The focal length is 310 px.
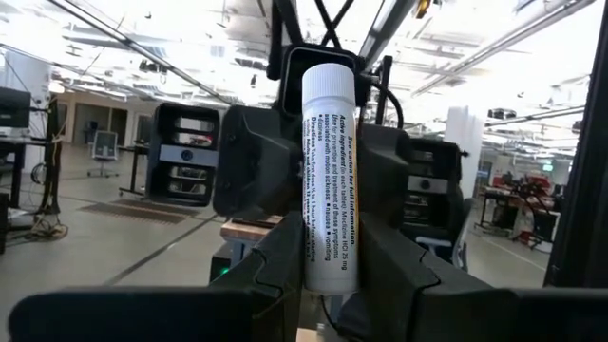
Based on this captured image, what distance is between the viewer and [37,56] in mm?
4772

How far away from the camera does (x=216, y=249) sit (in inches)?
143.84

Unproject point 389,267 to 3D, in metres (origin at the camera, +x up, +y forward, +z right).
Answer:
(-0.023, 0.075, 0.020)

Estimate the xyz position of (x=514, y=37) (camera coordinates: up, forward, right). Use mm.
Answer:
(1696, 3794, 2600)

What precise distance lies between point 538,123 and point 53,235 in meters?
7.178

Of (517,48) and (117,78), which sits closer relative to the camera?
(517,48)

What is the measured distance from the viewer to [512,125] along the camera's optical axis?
540.1 centimetres

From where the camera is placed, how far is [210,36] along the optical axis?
16.081ft

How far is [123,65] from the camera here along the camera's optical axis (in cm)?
531.6

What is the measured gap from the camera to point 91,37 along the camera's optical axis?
499.3 centimetres

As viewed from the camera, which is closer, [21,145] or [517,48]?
[21,145]

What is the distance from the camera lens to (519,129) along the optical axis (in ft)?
17.624

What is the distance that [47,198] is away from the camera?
375.0 centimetres

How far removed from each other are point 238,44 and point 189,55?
0.971m

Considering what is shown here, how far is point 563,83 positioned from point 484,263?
10.761ft

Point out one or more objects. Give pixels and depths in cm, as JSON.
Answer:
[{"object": "white bottle", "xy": [329, 180], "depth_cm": 9.8}]

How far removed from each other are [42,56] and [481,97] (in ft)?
23.514
